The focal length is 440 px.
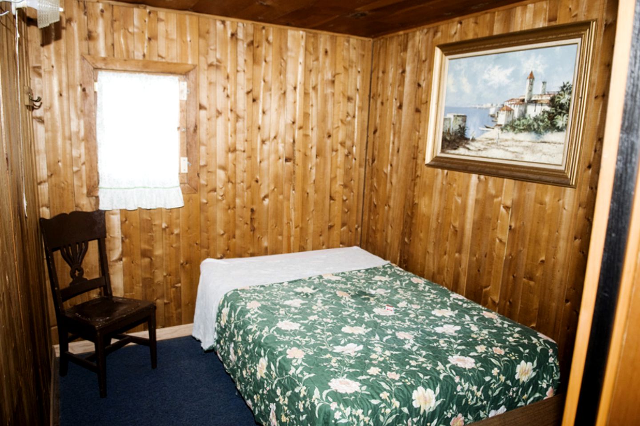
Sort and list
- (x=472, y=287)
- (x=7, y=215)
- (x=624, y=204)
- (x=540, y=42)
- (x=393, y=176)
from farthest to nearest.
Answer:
(x=393, y=176) → (x=472, y=287) → (x=540, y=42) → (x=7, y=215) → (x=624, y=204)

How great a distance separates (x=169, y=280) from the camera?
3.51 m

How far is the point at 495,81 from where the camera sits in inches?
112

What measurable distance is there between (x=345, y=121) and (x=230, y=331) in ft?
7.02

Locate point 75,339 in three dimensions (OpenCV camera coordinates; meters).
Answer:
(-1.76, 0.91, 3.20)

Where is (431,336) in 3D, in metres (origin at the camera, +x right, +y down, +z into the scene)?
(0.59, 0.65, 2.35)

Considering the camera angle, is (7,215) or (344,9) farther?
(344,9)

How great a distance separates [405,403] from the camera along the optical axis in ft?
6.03

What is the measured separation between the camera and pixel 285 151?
3758mm

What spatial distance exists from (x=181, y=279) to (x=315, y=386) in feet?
6.64

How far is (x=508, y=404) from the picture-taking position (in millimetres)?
2104

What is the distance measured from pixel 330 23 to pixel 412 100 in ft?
2.83

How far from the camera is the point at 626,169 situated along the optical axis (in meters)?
0.58

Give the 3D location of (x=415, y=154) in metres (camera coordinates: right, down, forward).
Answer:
(0.76, -0.46, 3.53)

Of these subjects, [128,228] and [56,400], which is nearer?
[56,400]

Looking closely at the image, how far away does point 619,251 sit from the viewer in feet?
1.94

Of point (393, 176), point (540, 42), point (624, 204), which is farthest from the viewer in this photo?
point (393, 176)

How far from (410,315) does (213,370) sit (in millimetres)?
1458

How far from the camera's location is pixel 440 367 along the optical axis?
2.03 meters

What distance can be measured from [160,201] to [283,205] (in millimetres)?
1010

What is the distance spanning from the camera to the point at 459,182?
10.3 ft

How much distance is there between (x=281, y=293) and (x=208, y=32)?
201 centimetres
